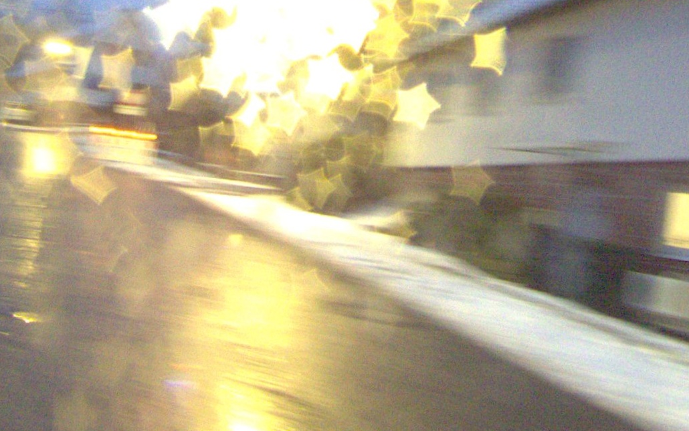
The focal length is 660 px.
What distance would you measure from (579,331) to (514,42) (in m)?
7.19

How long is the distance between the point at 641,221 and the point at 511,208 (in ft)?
6.25

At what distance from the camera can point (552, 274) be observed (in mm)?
11554

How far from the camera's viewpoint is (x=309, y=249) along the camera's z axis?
1081 centimetres

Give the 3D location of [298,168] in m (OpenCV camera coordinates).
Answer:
(-1.19, -1.14, 16.78)

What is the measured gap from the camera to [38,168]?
60.8ft

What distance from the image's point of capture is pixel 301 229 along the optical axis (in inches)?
507

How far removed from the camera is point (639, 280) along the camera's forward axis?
941 centimetres

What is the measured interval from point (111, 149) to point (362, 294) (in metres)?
19.8

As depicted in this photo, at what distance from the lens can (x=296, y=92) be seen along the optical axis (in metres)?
17.7

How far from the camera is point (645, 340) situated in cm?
745

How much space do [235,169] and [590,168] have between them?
577 inches

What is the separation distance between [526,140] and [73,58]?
155 feet

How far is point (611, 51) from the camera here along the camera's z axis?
419 inches

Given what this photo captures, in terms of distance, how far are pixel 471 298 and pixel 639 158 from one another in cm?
374

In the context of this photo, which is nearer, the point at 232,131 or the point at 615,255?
the point at 615,255

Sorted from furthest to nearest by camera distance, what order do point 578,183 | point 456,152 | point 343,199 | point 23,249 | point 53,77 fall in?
point 53,77 → point 343,199 → point 456,152 → point 578,183 → point 23,249

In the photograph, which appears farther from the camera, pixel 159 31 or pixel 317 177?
pixel 159 31

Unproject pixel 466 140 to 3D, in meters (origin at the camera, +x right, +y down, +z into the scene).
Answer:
(2.49, -1.52, 14.21)

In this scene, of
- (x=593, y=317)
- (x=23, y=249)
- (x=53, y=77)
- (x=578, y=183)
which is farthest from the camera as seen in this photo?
(x=53, y=77)

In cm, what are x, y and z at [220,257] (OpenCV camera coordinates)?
(-169, 55, 889)

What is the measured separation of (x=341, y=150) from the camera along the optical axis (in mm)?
16392

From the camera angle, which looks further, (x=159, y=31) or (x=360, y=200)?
(x=159, y=31)
